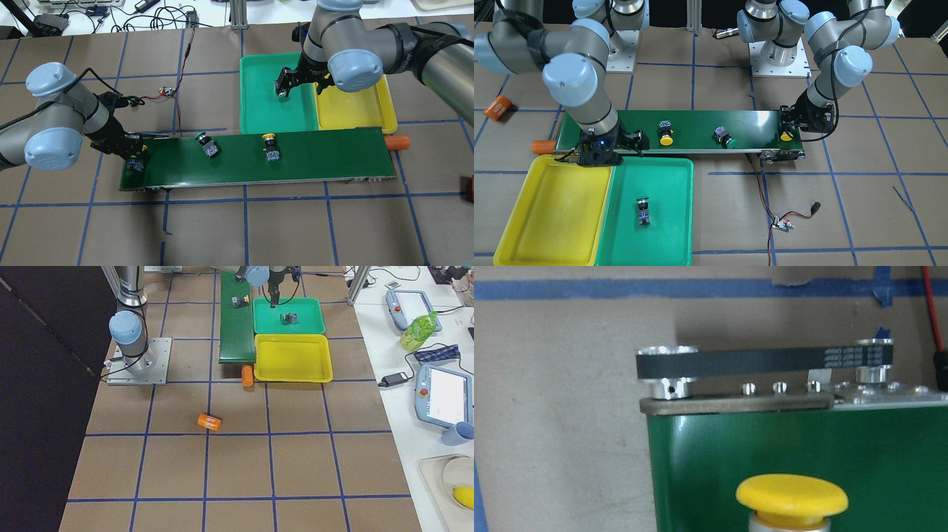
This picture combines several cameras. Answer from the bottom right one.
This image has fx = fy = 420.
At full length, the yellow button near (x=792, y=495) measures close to 1.5 inches.
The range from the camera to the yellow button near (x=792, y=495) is 5.5 inches.
